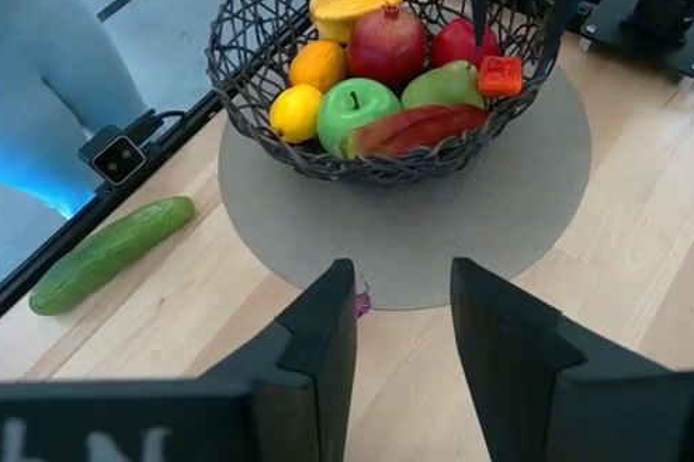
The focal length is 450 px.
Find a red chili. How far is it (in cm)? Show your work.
Location: (405, 134)
Endpoints: (353, 146), (483, 110)
Size in the image = √((483 - 353)² + (146 - 110)²) = 135 px
True size ≈ 11.1 cm
Depth = focal length × true size / size in the image = 450 × 11.1 / 135 = 37.0 cm
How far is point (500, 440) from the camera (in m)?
0.081
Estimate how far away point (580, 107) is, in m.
0.457
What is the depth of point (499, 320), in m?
0.078
